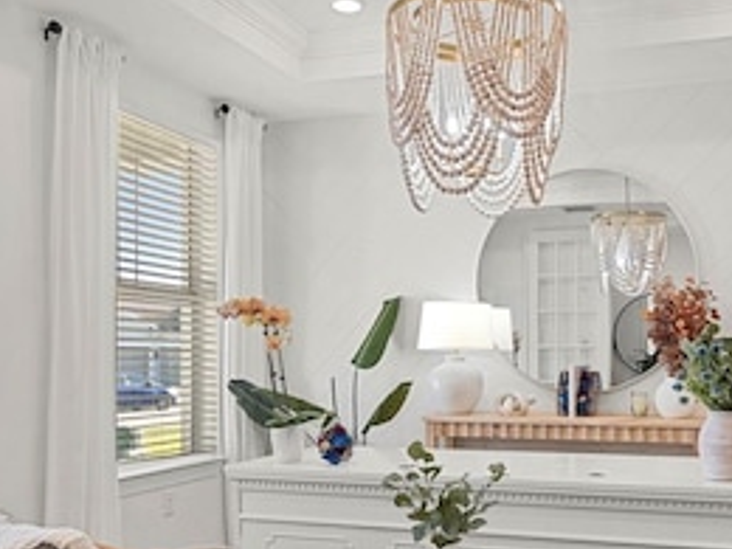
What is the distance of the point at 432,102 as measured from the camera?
10.3 feet

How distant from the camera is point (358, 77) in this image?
483 centimetres

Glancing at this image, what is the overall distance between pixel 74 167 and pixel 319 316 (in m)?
1.85

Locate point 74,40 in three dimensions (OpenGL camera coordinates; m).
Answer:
(-1.21, 0.98, -4.17)

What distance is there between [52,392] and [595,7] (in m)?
2.97

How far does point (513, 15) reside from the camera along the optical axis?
282 cm

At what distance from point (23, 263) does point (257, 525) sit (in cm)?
152

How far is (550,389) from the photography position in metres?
4.82

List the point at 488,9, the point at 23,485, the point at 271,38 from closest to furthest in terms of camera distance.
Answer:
1. the point at 488,9
2. the point at 23,485
3. the point at 271,38

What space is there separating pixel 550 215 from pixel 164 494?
8.31 feet

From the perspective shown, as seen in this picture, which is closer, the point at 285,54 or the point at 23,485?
the point at 23,485

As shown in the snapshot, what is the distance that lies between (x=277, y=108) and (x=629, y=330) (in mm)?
2402

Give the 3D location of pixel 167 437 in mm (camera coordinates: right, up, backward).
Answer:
(-1034, -884, -4899)

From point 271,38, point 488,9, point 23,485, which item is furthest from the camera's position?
point 271,38

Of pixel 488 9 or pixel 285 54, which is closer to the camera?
pixel 488 9

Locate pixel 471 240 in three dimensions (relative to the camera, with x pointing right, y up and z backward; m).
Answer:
(0.62, 0.19, -5.13)

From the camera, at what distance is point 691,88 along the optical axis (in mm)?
4666

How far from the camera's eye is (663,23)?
4.13 meters

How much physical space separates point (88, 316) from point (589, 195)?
2.60 m

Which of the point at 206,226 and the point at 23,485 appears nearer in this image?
the point at 23,485

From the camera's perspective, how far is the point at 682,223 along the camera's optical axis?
4604 millimetres

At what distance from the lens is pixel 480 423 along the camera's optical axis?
470 centimetres

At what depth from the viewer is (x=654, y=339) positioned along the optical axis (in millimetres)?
4071
